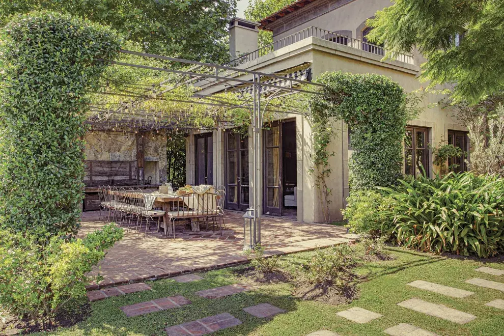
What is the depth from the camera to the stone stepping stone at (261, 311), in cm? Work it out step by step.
Opposite edges: (243, 308), (284, 311)
True size parallel to the image plane ≈ 38.4 cm
Size in pixels = √((284 - 243)² + (311 - 308)²) = 41 px
Focal length ≈ 370 px
Distance from the camera = focal length × true size / size in pixels = 370 × 38.4 / 41 = 346.5 cm
